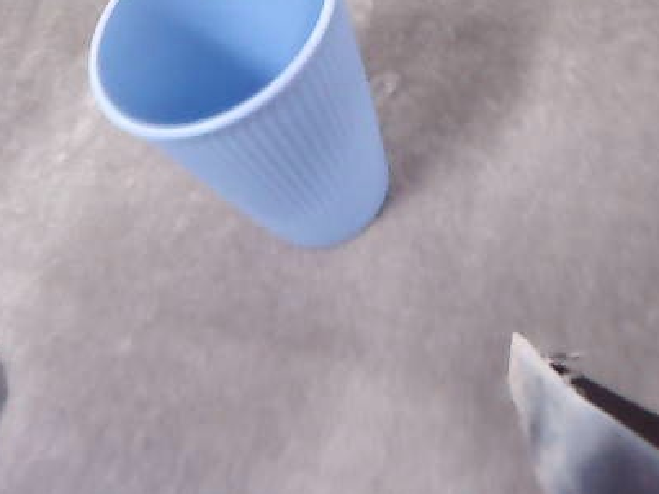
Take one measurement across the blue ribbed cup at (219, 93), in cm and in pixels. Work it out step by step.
Actual size ≈ 7.8 cm
Opposite edges: (113, 121), (358, 58)
Size in the image = sqrt((358 - 113)^2 + (121 - 58)^2) = 253 px
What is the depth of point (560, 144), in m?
0.273
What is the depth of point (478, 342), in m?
0.253
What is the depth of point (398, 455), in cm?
24.7
